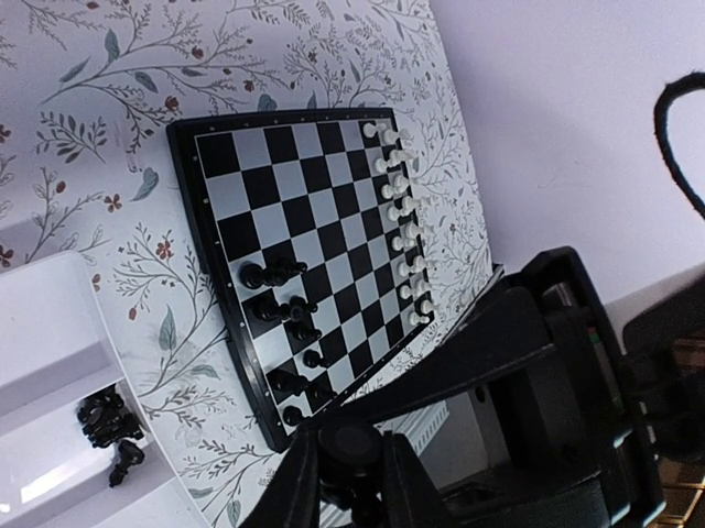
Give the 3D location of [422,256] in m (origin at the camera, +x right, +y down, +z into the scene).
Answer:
(0.092, -0.002, 0.471)

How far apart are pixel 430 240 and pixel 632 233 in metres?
0.418

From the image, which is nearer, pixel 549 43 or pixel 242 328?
pixel 242 328

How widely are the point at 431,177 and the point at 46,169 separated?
0.471 meters

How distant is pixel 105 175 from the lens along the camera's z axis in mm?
208

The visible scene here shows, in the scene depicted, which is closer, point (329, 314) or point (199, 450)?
point (199, 450)

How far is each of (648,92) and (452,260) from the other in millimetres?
459

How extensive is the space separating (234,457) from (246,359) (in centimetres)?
9.1

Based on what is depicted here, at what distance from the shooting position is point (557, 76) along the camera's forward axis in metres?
0.542

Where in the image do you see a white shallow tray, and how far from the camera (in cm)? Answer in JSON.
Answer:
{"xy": [44, 363], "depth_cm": 17.2}

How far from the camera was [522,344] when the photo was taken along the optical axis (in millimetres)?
95

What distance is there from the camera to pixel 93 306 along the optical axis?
183mm

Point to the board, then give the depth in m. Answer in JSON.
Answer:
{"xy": [297, 187], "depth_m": 0.317}

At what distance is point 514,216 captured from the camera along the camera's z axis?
0.699 meters

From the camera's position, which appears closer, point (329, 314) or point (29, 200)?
point (29, 200)

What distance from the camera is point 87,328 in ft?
0.644

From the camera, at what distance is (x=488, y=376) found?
94mm

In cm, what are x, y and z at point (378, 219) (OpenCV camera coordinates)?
(3.1, -4.2, 40.1)

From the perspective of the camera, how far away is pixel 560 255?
0.109 meters
